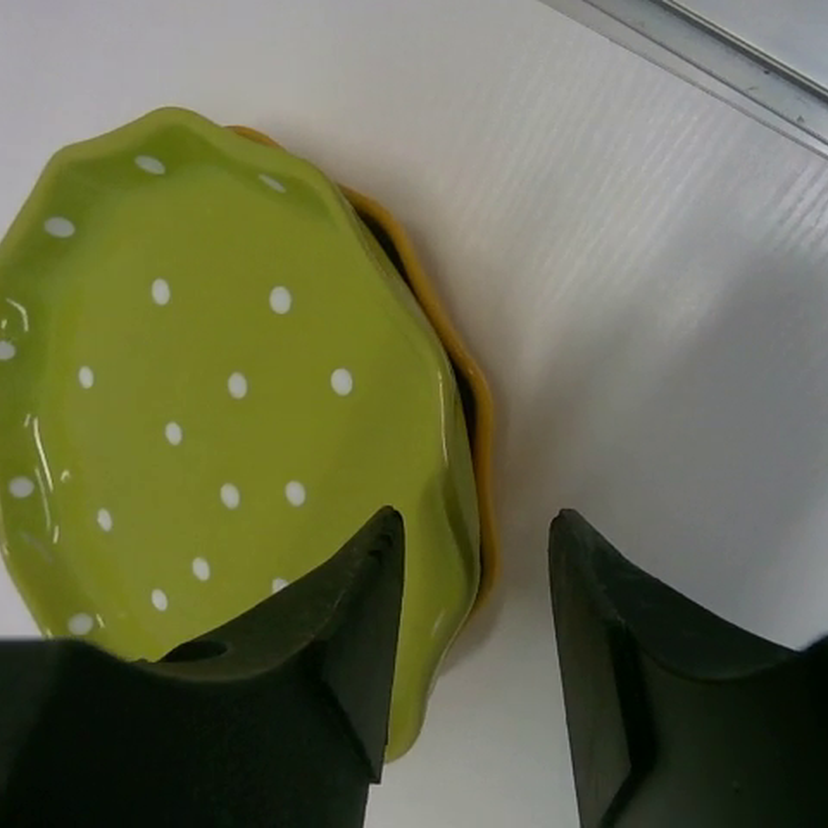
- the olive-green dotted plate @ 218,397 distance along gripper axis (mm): 51
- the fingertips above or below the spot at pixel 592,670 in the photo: above
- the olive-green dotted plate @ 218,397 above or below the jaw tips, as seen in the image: above
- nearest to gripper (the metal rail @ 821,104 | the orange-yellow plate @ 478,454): orange-yellow plate
